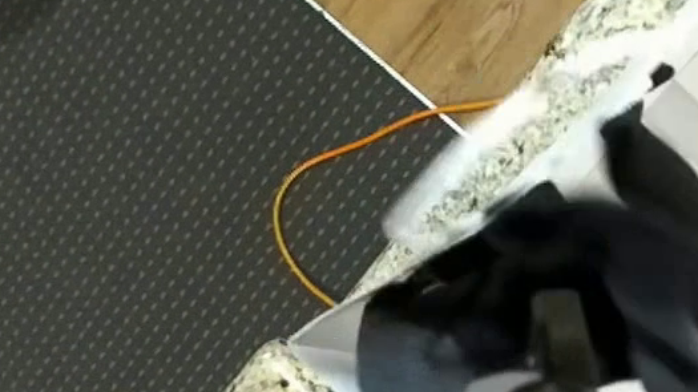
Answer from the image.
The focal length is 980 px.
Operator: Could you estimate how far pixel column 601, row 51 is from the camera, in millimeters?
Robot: 592 mm
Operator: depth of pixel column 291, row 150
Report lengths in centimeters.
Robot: 161.4 cm
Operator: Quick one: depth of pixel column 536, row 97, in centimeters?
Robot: 61.0 cm
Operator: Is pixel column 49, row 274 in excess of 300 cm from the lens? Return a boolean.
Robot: False
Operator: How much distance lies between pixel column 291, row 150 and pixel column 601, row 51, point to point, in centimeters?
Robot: 105.0 cm
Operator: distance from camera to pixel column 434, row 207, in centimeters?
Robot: 63.6 cm
